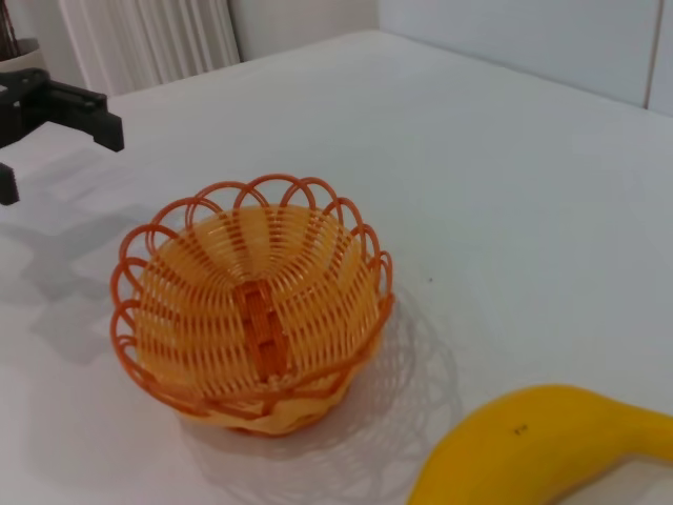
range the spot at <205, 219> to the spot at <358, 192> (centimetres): 11.8
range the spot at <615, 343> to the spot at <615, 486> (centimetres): 7.6
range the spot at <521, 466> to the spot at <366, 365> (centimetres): 8.9
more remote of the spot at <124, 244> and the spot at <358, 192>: spot at <358, 192>
